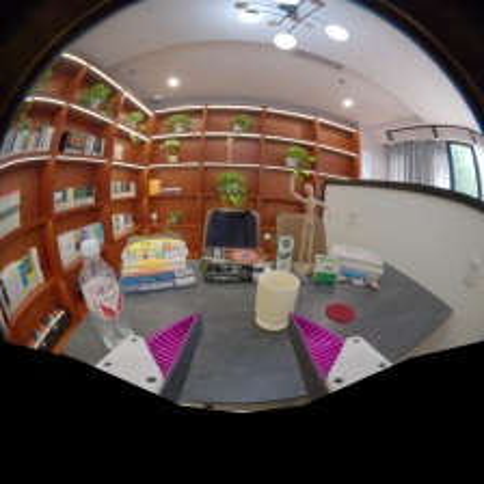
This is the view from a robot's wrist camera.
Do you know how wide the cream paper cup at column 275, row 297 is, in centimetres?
Maybe 8.0cm.

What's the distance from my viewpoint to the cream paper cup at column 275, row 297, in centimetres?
35.2cm or so.

